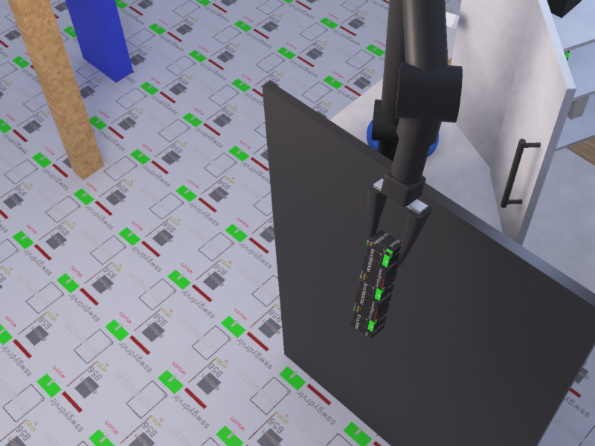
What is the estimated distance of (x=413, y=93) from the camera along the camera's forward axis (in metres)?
1.038

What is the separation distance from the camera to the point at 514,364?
4.731 feet

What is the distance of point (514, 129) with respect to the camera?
1419 mm

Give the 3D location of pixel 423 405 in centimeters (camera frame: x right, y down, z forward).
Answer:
(29.4, 42.6, 184.1)

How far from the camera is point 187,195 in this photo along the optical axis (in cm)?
271.5

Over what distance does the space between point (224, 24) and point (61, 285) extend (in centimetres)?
134.5

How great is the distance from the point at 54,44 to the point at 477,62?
4.455 ft

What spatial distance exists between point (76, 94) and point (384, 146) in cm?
137.6

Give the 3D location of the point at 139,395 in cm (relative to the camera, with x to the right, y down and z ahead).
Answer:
(-45.4, 49.7, 226.8)

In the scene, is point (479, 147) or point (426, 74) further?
point (479, 147)

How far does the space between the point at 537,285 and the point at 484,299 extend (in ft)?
0.480

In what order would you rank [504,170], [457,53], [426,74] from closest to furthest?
[426,74]
[504,170]
[457,53]

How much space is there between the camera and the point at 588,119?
1692mm

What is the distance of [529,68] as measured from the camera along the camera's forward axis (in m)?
1.312

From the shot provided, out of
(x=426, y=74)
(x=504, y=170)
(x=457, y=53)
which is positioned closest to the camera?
(x=426, y=74)

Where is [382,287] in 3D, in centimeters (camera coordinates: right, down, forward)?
(13.7, 10.4, 127.4)

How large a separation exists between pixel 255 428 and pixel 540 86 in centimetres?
132.9

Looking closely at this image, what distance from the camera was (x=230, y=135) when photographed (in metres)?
2.880

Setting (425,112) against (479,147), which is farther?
(479,147)

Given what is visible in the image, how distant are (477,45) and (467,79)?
0.095m

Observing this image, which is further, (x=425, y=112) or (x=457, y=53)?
(x=457, y=53)

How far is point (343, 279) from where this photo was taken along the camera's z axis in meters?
1.739

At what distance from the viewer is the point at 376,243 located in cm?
124.4
